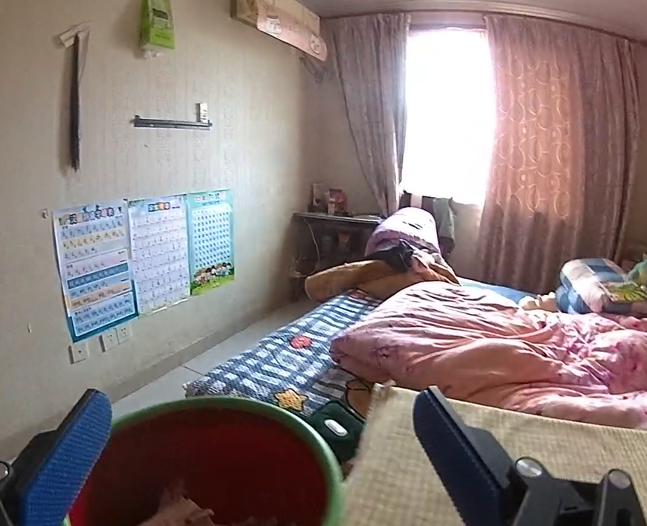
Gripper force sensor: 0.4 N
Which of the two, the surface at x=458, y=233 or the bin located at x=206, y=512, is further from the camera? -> The surface at x=458, y=233.
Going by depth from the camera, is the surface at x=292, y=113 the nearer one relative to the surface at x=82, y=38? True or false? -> False.
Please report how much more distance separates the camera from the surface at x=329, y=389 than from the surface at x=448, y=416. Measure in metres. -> Around 0.97 metres.
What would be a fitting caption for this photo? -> A gripper's view of a bedroom with an unmade bed and posters on the wall.
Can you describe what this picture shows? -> Two gripper fingers are in front of a green-rimmed red container, with a bed covered in rumpled pink bedding, three wall charts and a bright curtained window beyond.
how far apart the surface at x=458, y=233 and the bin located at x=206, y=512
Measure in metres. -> Around 2.84 metres.
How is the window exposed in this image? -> The window is overexposed, appearing as a bright white area with no visible view outside.
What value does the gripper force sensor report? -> The gripper force sensor reports 0.4 N.
